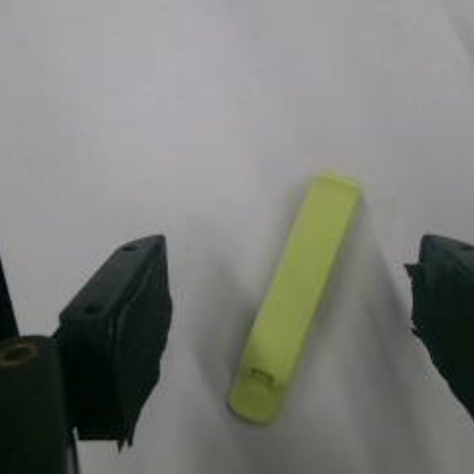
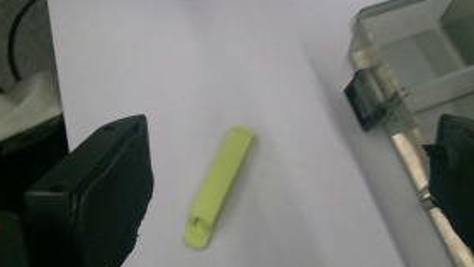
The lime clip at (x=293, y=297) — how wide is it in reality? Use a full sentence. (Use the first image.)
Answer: The lime clip at (x=293, y=297) is approximately 1.2 cm in width.
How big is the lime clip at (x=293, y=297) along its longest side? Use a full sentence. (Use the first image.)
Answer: From one end to the other, the lime clip at (x=293, y=297) is roughly 6.8 cm.
